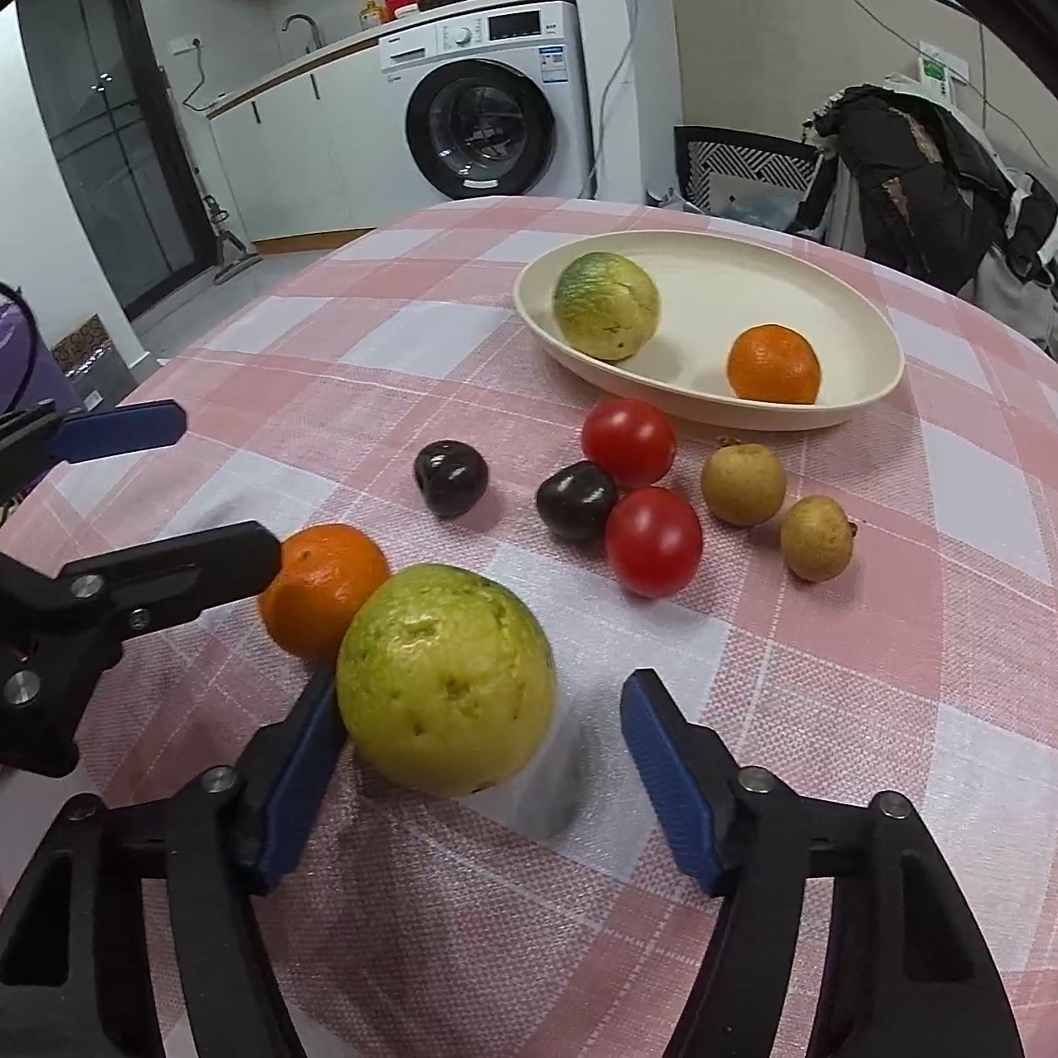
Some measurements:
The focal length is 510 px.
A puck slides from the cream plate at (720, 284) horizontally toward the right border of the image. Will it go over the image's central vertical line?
No
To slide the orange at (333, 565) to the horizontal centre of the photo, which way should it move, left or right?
Right
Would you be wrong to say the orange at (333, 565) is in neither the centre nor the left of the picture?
Yes
